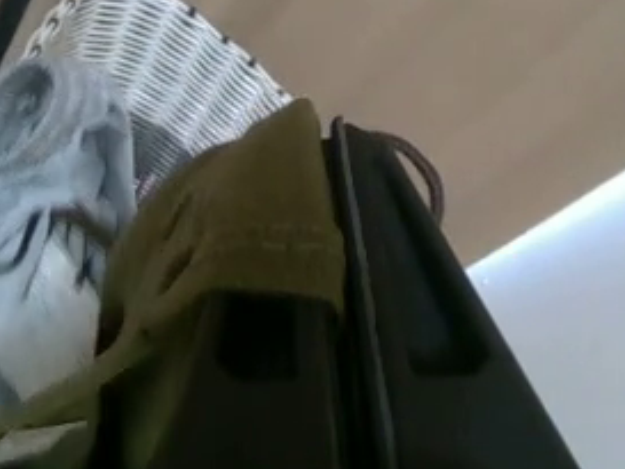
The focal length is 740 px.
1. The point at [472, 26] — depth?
90.7 cm
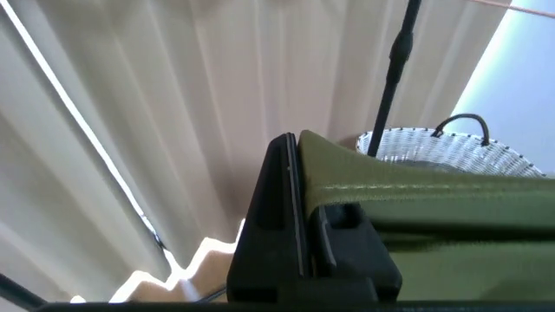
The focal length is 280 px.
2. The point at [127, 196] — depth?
70.9 cm
